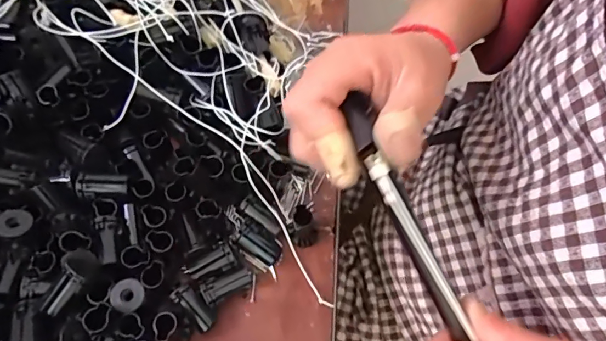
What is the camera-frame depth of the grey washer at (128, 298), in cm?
28.3
